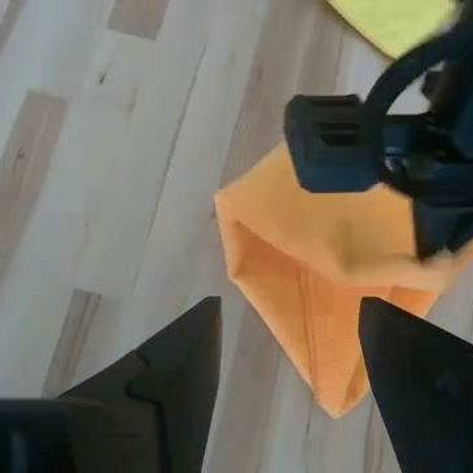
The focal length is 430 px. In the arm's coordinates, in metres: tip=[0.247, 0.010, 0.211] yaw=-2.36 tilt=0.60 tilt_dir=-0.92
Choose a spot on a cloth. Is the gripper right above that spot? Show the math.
Cloth: pixel (394, 21)
Spot straight below the gripper: (238, 332)
Gap right in the picture ~ 0.144 m
Gap up in the picture ~ 0.287 m
Picture right, in the arm's axes = (cos(yaw), sin(yaw)) = (cos(-2.36), sin(-2.36)) = (-0.710, -0.704)
Picture up, in the arm's axes = (-sin(yaw), cos(yaw)) = (0.704, -0.710)
Move = gap right * picture right + gap up * picture up = 0.144 * (-0.710, -0.704) + 0.287 * (0.704, -0.710) = (0.100, -0.305) m
New position = tip + move = (0.247, 0.010) + (0.100, -0.305) = (0.347, -0.295) m
Length of the move = sqrt(0.100**2 + (-0.305)**2) = 0.321 m
Lined up (within 0.02 m)? 0.321 >= 0.02, so no
